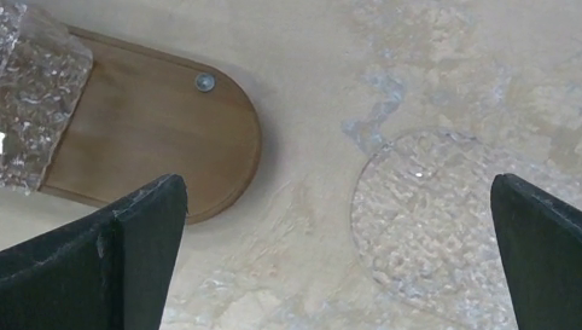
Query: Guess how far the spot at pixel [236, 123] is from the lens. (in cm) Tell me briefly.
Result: The spot at pixel [236, 123] appears at a camera distance of 32.5 centimetres.
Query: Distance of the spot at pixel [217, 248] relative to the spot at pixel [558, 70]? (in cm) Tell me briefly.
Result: Between the spot at pixel [558, 70] and the spot at pixel [217, 248], the distance is 26.6 centimetres.
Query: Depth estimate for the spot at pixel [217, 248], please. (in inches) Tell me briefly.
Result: Relative to the camera, the spot at pixel [217, 248] sits at a depth of 13.5 inches.
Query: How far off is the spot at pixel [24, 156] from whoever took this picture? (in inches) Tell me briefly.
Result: The spot at pixel [24, 156] sits 12.7 inches from the camera.
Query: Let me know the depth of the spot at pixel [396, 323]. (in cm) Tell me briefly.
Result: Measured from the camera, the spot at pixel [396, 323] is 33.7 centimetres away.
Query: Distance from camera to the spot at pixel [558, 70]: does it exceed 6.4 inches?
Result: yes
